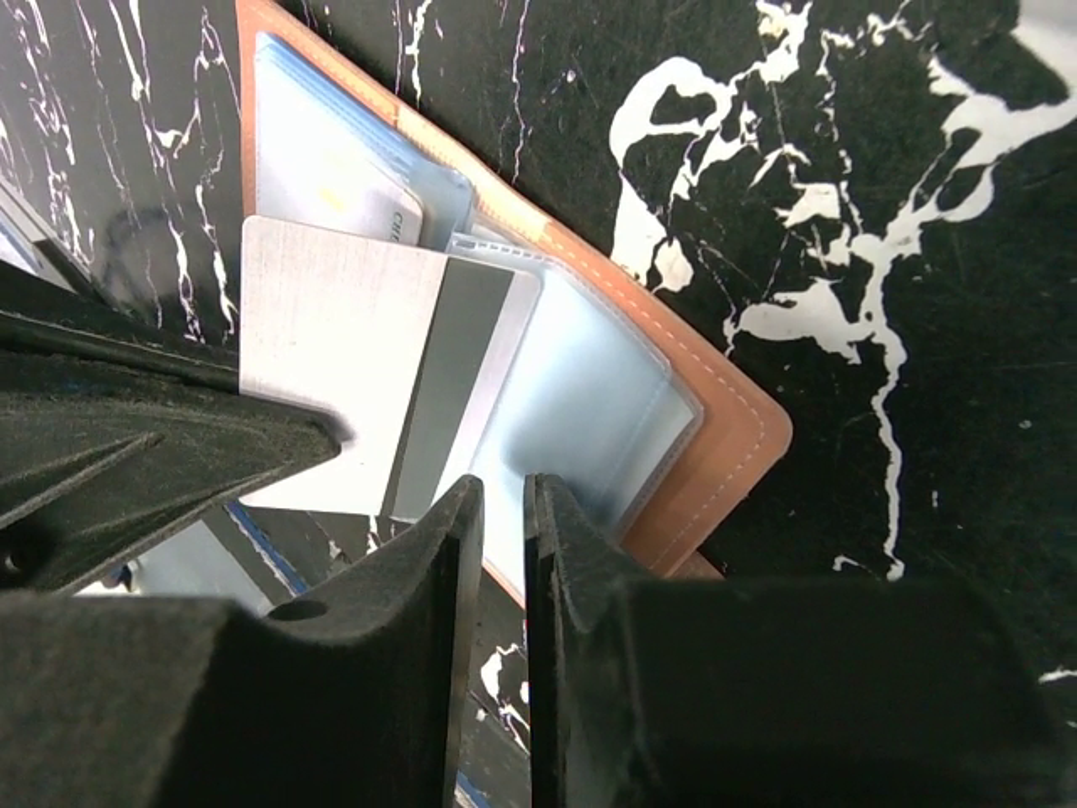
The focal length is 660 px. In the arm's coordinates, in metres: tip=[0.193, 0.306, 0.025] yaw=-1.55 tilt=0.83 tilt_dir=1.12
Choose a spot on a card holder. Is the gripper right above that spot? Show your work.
Card holder: pixel (742, 436)
Spot straight below the gripper: (516, 477)
Error right in the picture ~ 0.050 m
Error up in the picture ~ 0.032 m
Picture right, in the arm's axes = (cos(yaw), sin(yaw)) = (cos(-1.55), sin(-1.55)) = (0.021, -1.000)
Picture up, in the arm's axes = (-sin(yaw), cos(yaw)) = (1.000, 0.021)
Move = error right * picture right + error up * picture up = 0.050 * (0.021, -1.000) + 0.032 * (1.000, 0.021) = (0.033, -0.049) m
New position = tip + move = (0.193, 0.306) + (0.033, -0.049) = (0.226, 0.257) m
Distance to move = sqrt(0.033**2 + (-0.049)**2) = 0.059 m
Lined up (within 0.02 m)? 0.059 >= 0.02, so no
